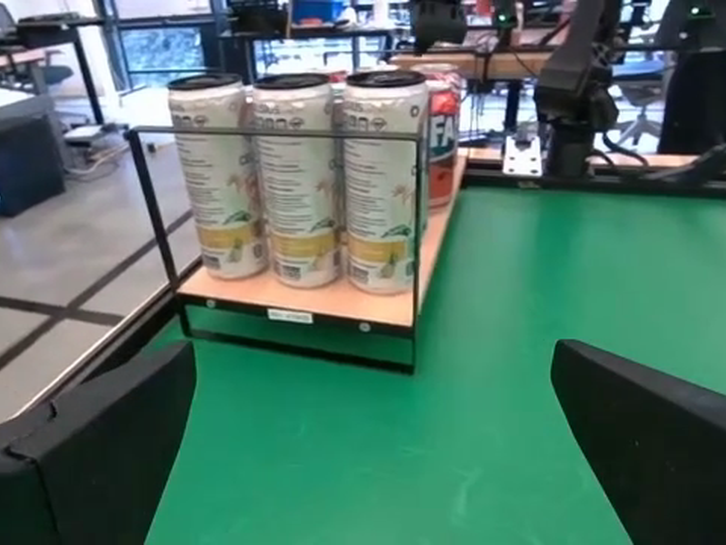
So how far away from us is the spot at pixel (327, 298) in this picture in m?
0.39
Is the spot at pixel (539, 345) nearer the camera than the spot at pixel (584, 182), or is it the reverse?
spot at pixel (539, 345)
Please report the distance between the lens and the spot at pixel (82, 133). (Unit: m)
3.22
